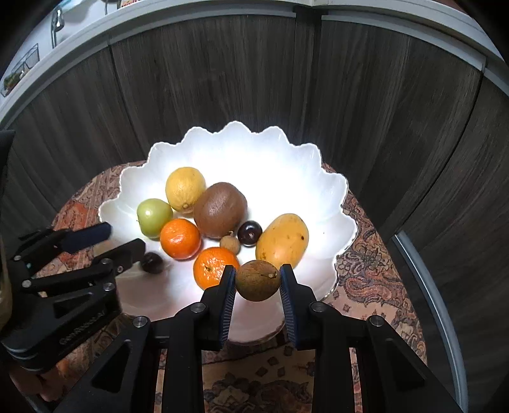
Question: How broad is the brown round fruit at (x=221, y=207), in meters?
Answer: approx. 0.061 metres

Question: Between the small tan round fruit at (x=257, y=280) and the brown round fruit at (x=221, y=207), which is nearer the lens?
Answer: the small tan round fruit

Question: I want to know how far the white scalloped bowl at (x=280, y=177) is from the camera. Use meters.
Answer: approx. 0.261 metres

Question: depth from camera for the patterned cloth at (x=269, y=376)
Use meters.
Answer: approx. 0.143 metres

